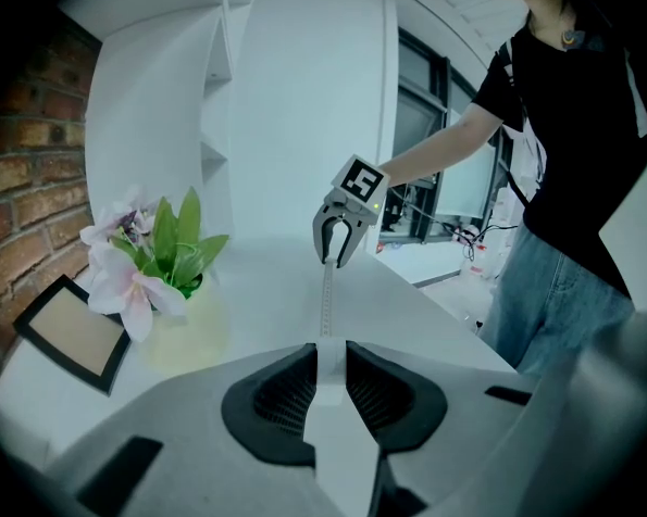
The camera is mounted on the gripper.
how far apart pixel 183,257 and pixel 184,339
Answer in millimetres. No need to be exact. Answer: 87
does pixel 300,153 exceed 500 mm in distance from the camera
Write 1 for yes and 0 for no. Answer: 1
Can you measure pixel 449,288 to pixel 310,368? Answer in millimetres. No need to be exact. Answer: 2160
